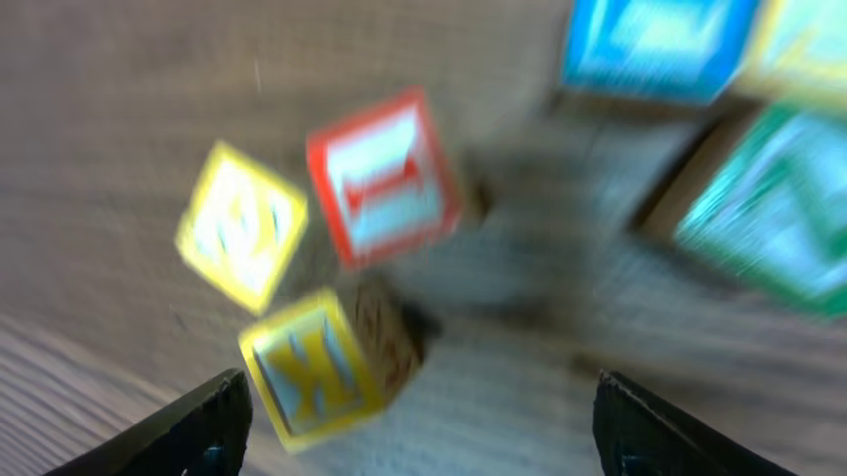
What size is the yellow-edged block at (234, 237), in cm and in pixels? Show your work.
Real span ≈ 3.2 cm
Edges: (211, 282), (268, 171)
Apparent span = √((268 - 211)² + (282 - 171)²) = 125 px
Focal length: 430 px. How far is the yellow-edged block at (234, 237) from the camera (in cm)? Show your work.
Depth = focal length · real span / apparent span = 430 · 3.2 / 125 = 11.0 cm
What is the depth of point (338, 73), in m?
0.130
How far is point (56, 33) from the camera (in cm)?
16.1
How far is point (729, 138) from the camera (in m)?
0.083
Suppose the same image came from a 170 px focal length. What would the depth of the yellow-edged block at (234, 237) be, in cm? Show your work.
Depth = focal length · real span / apparent span = 170 · 3.2 / 125 = 4.4 cm
